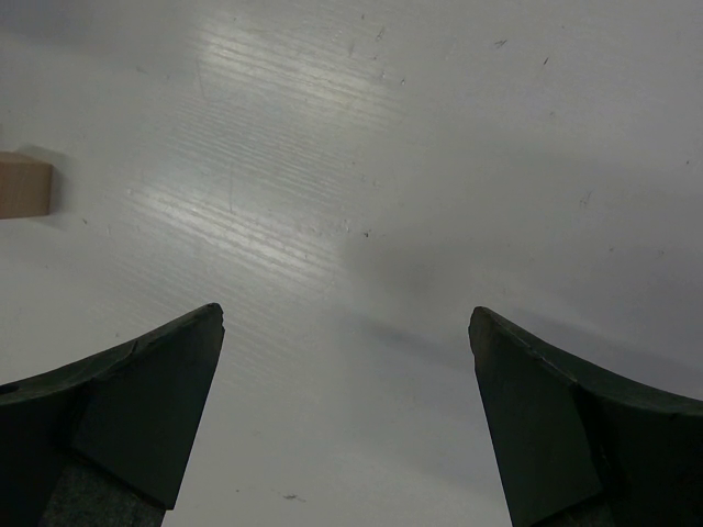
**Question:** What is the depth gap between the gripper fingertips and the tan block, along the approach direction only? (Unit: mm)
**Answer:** 98

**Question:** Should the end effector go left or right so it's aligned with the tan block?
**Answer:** left

